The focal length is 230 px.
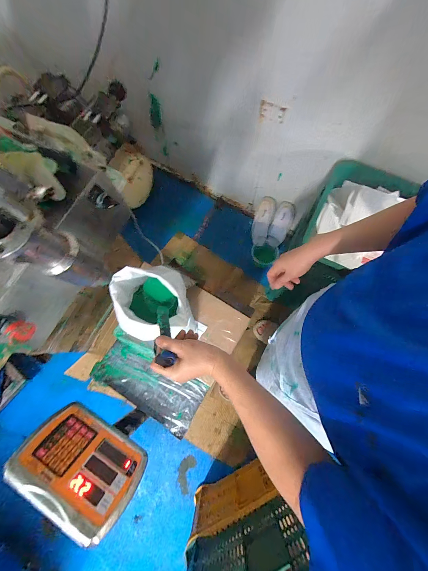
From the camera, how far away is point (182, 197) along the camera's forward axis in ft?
4.183

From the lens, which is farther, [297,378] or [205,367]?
[297,378]

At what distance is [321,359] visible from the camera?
11.27 inches

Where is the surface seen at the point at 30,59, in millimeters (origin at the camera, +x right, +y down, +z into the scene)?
(-922, -1139, 1180)

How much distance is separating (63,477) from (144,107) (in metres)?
1.293

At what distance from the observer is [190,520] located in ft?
3.250

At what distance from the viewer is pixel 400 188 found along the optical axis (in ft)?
2.588

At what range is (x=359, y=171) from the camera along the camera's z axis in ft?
2.666

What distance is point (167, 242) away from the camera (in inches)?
51.19

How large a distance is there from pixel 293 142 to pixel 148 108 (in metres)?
0.656

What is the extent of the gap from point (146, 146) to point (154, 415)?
1218 millimetres

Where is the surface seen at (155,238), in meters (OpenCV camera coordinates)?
(-0.317, -0.254, 1.277)

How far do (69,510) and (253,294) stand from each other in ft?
3.309

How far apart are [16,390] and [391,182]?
173.2 cm

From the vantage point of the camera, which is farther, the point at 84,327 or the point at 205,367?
the point at 84,327

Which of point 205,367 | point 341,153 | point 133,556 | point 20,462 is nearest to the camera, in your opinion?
point 205,367

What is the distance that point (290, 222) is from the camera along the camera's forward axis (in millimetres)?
1208

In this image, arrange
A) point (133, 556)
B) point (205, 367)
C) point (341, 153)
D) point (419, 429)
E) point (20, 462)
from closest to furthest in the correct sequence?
point (419, 429)
point (205, 367)
point (20, 462)
point (341, 153)
point (133, 556)

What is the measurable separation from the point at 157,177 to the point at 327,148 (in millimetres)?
803

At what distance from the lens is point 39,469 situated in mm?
460

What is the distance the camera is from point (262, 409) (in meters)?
0.324

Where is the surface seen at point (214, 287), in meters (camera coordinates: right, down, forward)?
(0.001, 0.012, 1.244)

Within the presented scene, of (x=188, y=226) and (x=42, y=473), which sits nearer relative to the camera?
(x=42, y=473)
